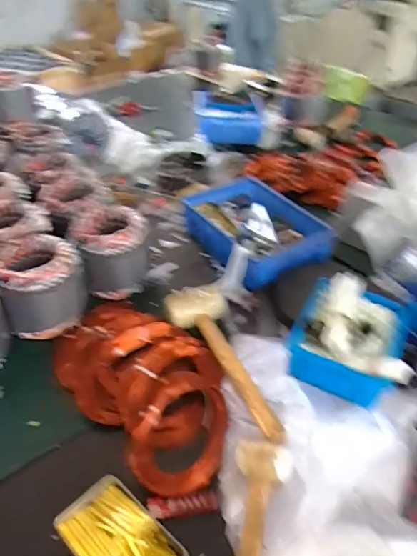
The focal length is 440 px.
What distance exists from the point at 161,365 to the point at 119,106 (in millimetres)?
1287

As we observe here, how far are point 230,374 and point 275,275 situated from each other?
273 millimetres

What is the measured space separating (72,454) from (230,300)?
1.283ft

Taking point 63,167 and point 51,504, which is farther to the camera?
point 63,167

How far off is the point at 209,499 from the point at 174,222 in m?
0.649

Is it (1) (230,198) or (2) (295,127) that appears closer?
(1) (230,198)

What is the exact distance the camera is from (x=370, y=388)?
599 mm

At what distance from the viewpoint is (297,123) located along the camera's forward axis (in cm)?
143.4

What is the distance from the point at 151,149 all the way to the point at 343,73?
110.7 centimetres

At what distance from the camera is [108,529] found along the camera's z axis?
19.00 inches

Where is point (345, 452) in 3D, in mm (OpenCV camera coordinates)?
(173, 219, 560)

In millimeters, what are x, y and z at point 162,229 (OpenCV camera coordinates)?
(-109, -115, 1047)

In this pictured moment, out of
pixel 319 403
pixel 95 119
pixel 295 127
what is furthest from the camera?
pixel 295 127

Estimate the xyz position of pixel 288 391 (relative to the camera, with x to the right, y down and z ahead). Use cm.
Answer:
(11.3, 16.2, 63.3)

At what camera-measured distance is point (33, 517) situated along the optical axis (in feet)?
1.786

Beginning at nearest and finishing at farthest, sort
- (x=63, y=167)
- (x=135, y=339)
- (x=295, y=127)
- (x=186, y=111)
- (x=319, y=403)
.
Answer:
(x=319, y=403) < (x=135, y=339) < (x=63, y=167) < (x=295, y=127) < (x=186, y=111)

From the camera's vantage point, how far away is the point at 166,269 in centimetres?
92.4

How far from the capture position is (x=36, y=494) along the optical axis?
56.5 centimetres

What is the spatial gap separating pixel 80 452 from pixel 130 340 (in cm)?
17.7

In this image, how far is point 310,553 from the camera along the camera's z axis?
390 millimetres

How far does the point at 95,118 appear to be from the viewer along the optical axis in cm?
128.9

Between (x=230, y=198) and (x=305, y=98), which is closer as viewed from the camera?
(x=230, y=198)

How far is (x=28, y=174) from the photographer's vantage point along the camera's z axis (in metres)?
0.953
